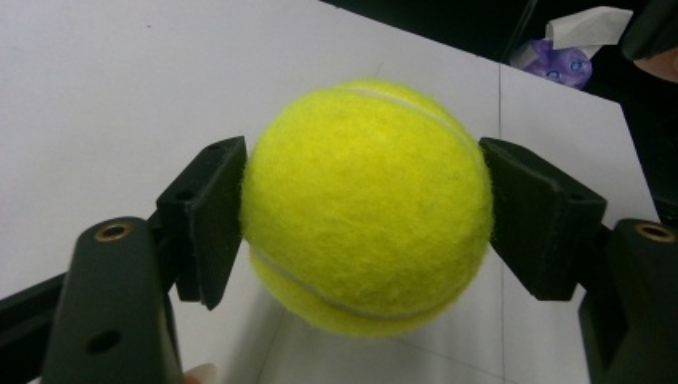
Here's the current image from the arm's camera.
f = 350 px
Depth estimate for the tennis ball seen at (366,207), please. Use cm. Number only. 6.1
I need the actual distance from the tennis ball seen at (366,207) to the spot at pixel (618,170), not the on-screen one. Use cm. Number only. 25.9
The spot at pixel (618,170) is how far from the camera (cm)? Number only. 23.8
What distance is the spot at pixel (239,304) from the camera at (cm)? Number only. 13.6
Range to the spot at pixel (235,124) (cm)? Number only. 19.1
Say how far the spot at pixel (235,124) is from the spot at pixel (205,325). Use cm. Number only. 10.8
